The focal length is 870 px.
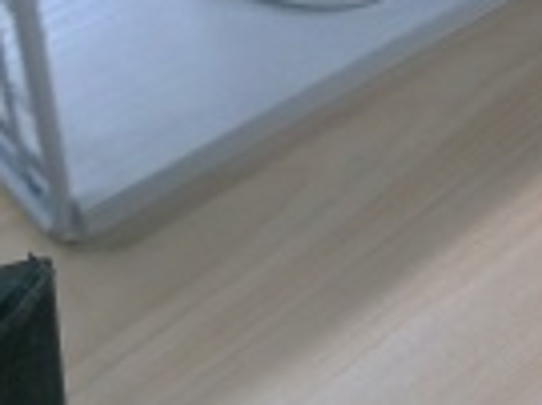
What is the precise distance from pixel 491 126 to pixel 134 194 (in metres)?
0.101

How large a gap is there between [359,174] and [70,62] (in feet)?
0.255

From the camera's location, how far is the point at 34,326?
8.9cm

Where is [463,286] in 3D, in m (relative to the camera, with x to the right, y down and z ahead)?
(0.046, 0.020, 0.205)

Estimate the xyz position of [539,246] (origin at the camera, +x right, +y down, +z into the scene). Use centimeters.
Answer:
(6.7, 1.1, 21.4)

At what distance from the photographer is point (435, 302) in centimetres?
20.2

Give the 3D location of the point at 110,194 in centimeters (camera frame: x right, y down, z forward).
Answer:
(-3.6, -0.2, 19.5)

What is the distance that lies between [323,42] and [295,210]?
0.155 feet

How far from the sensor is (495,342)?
7.74 inches

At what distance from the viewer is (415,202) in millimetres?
219

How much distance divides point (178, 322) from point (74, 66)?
0.238ft

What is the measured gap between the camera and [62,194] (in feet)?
0.609

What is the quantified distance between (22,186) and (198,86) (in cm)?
4.9

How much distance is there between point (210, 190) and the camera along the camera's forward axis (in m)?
0.215

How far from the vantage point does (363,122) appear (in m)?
0.235

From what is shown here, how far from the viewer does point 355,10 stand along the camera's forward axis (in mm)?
238

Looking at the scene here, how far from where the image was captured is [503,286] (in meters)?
0.206

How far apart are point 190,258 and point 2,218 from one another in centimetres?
4.5
